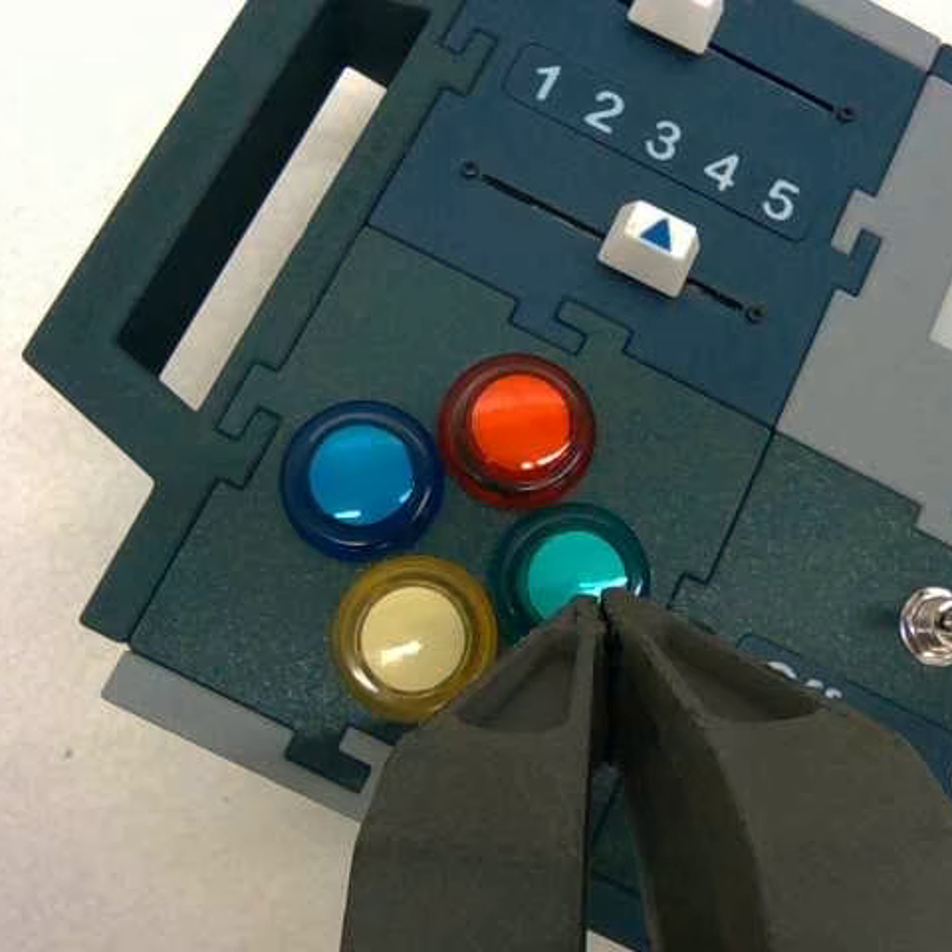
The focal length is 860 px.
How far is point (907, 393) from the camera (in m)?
0.191
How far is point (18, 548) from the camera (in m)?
0.245
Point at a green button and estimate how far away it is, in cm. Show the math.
Location: (568, 570)
Opposite edges: (491, 590), (636, 536)
Size in pixels = sqrt((636 - 491)^2 + (590 - 536)^2) = 155 px
Real size ≈ 3.1 cm
Depth = focal length * real size / size in pixels = 860 * 3.1 / 155 = 17.2 cm
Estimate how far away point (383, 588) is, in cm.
16.6
